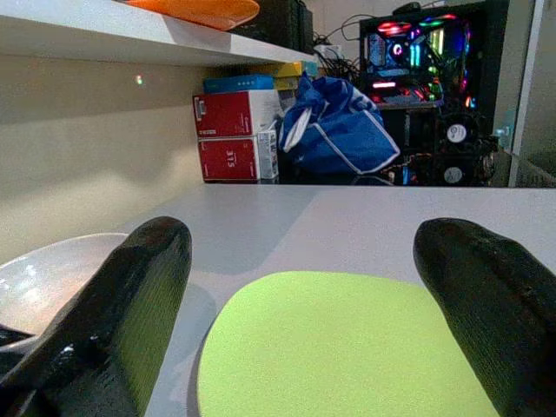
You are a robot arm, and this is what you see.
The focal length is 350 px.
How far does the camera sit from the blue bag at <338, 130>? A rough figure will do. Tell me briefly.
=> The blue bag at <338, 130> sits about 0.78 m away.
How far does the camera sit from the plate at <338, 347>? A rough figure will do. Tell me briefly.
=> The plate at <338, 347> sits about 0.26 m away.
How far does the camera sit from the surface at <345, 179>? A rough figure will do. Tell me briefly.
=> The surface at <345, 179> sits about 0.77 m away.
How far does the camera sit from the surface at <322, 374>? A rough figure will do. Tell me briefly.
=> The surface at <322, 374> sits about 0.24 m away.
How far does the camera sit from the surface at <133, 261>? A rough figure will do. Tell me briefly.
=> The surface at <133, 261> sits about 0.07 m away.
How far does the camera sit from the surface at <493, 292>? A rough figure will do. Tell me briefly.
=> The surface at <493, 292> sits about 0.07 m away.
